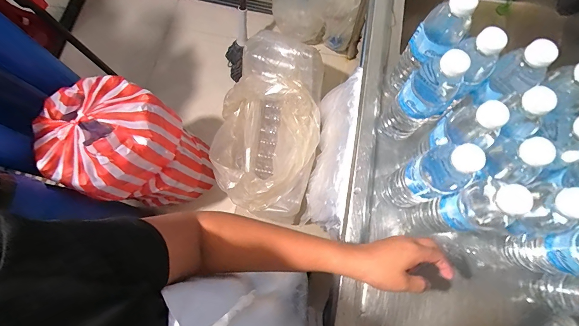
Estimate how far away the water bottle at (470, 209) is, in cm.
41.4
